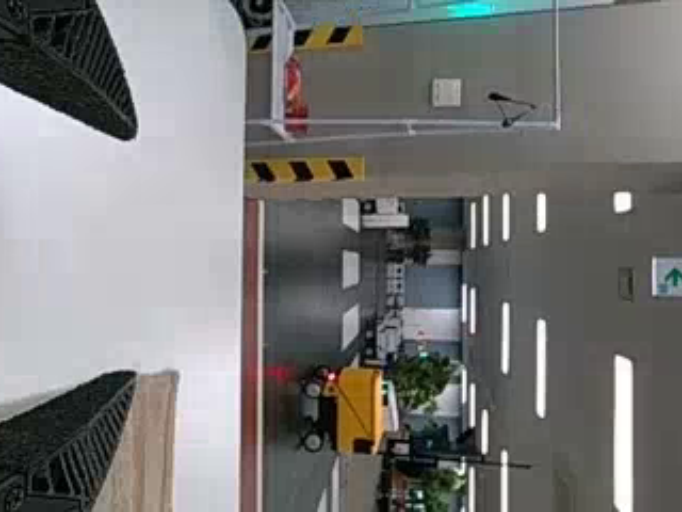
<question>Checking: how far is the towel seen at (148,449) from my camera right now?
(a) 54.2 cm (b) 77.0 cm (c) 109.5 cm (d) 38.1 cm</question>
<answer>d</answer>
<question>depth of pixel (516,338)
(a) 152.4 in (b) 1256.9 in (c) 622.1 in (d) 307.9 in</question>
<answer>d</answer>
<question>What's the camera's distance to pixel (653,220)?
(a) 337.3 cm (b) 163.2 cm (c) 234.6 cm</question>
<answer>a</answer>
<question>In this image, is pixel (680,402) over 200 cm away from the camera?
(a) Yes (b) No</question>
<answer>a</answer>
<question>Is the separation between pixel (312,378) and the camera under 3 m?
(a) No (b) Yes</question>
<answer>a</answer>
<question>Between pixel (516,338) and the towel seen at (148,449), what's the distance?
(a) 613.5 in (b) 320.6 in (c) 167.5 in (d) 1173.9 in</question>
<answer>b</answer>
